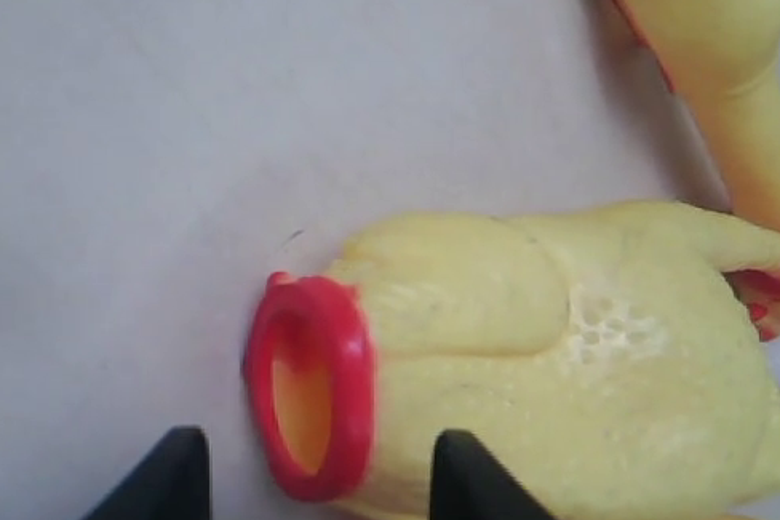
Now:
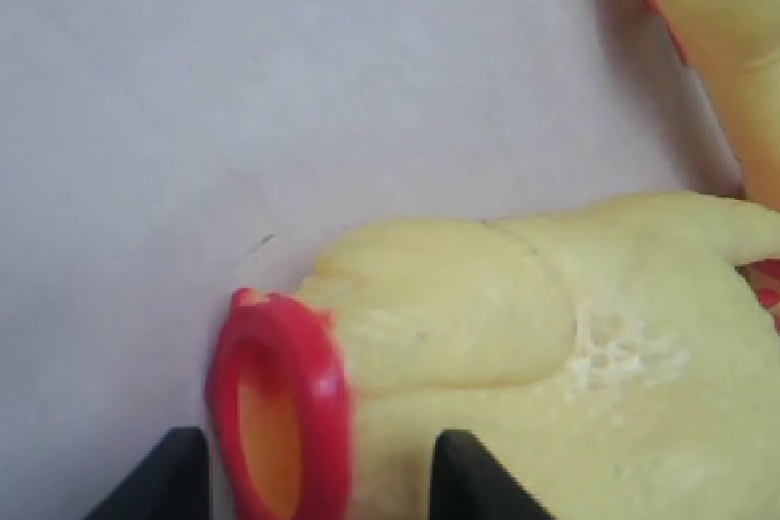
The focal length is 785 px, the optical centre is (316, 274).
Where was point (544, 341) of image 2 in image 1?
[541, 318]
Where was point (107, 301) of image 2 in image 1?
[162, 279]
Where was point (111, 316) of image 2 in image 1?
[164, 291]
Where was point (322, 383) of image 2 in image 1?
[350, 344]
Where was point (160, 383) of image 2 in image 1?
[204, 354]
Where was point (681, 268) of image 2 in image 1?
[664, 261]
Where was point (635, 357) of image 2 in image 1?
[621, 335]
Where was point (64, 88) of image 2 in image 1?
[134, 94]
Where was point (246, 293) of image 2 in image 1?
[281, 275]
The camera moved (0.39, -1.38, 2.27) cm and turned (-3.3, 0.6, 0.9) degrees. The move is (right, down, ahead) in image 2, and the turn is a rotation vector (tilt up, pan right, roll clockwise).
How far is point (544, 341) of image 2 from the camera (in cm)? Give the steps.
Same point in image 1: (541, 318)
Lens distortion: small
Without the rotation = (541, 318) rotated by (3.3, -0.6, -0.9) degrees = (532, 269)
Disparity in y = 269 − 341 = -72 px
Pixels from centre = 269 − 274 = -5 px
Depth = (focal length × move down − pixels from centre × move ahead) / disparity = (785 × (-1.38) − (-5) × 2.27) / (-72) = (-1083.3 − (-11.35)) / (-72) = -1071.95 / (-72) = 14.9 cm
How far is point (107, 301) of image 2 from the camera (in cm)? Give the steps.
Same point in image 1: (162, 279)
Lens distortion: small
Without the rotation = (162, 279) rotated by (3.3, -0.6, -0.9) degrees = (153, 236)
Disparity in y = 236 − 301 = -65 px
Pixels from centre = 236 − 274 = -38 px
Depth = (focal length × move down − pixels from centre × move ahead) / disparity = (785 × (-1.38) − (-38) × 2.27) / (-65) = (-1083.3 − (-86.26)) / (-65) = -997.04 / (-65) = 15.3 cm
